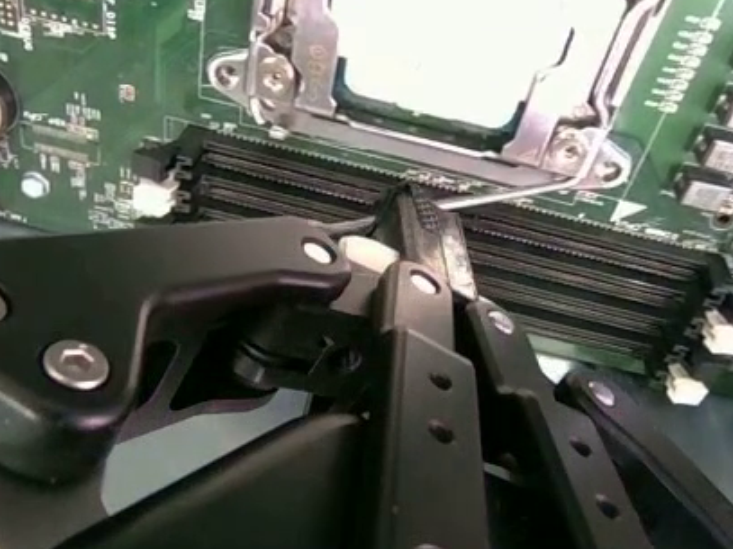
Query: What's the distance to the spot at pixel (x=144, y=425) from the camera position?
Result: Approx. 3.9 in.
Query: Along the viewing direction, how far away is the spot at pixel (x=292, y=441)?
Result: Approx. 3.3 in.
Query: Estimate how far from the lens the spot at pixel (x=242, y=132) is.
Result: Approx. 7.2 in.
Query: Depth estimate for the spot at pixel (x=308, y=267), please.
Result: Approx. 4.4 in.
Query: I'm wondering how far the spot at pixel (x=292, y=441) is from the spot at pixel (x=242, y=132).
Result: Approx. 4.6 in.
